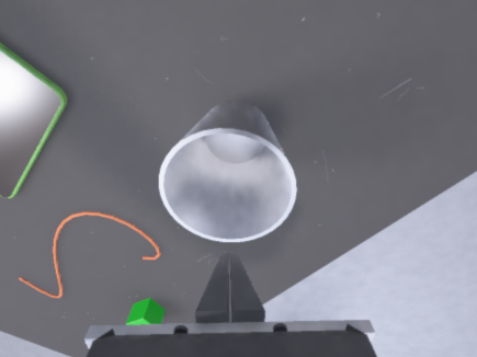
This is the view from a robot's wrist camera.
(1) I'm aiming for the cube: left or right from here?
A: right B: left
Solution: B
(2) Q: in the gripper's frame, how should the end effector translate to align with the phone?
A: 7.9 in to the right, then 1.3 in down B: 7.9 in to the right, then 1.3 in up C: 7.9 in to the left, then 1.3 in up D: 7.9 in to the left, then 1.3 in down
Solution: C
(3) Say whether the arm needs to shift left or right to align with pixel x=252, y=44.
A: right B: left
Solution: A
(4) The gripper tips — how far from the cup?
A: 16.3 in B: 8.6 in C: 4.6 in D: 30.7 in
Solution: C
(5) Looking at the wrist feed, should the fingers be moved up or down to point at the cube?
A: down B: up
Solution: A
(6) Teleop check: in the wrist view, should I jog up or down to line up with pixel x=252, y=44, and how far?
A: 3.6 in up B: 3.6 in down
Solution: A
